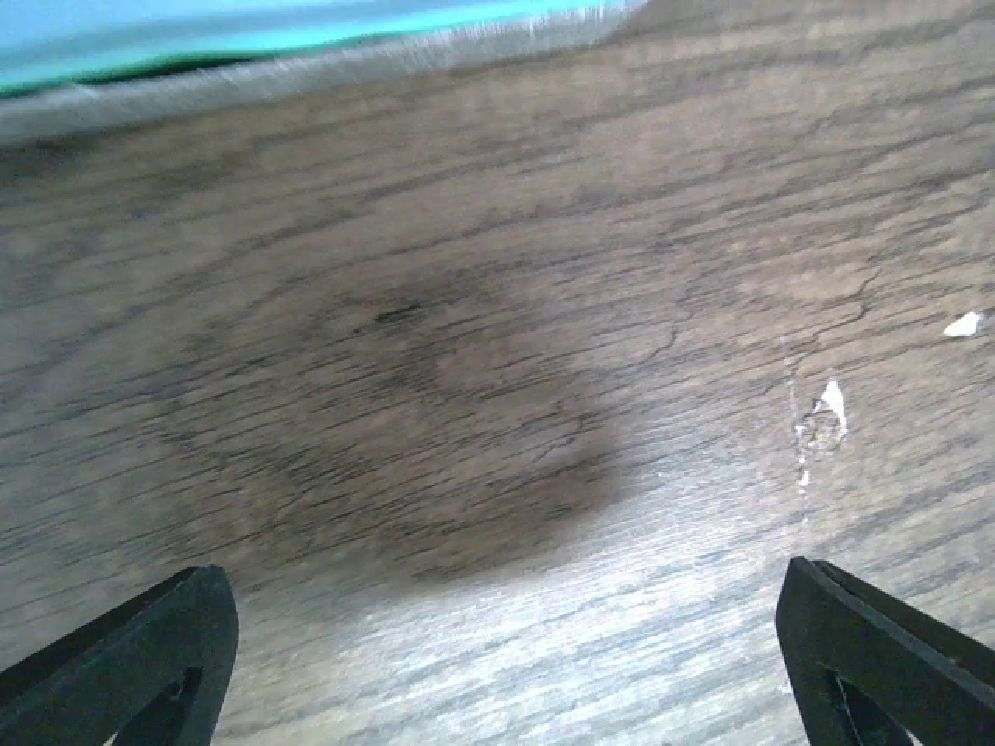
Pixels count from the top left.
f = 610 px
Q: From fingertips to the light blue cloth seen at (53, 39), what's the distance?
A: ~10.7 centimetres
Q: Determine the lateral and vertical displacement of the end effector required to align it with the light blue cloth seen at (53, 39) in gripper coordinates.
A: 6.6 centimetres to the left, 7.9 centimetres up
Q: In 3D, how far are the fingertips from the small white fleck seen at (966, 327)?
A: ~12.1 centimetres
